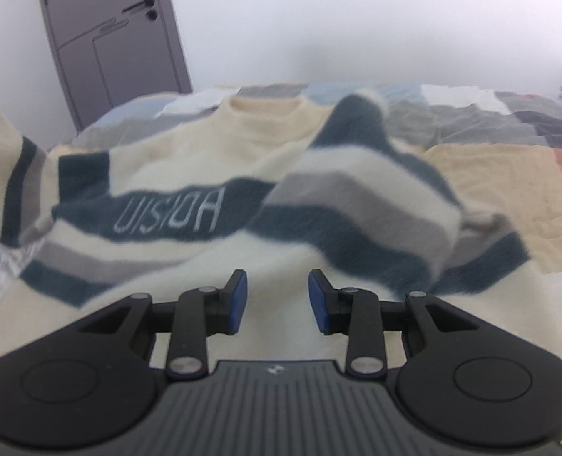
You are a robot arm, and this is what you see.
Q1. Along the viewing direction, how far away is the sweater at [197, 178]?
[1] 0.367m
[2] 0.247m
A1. 1

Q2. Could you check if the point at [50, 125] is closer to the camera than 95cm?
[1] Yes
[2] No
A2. 2

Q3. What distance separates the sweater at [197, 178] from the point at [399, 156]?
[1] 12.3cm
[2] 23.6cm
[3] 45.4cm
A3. 2

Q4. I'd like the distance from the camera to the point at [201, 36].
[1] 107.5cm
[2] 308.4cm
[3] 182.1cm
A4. 1

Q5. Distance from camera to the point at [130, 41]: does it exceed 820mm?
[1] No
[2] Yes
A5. 2

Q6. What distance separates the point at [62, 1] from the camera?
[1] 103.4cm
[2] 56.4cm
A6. 1

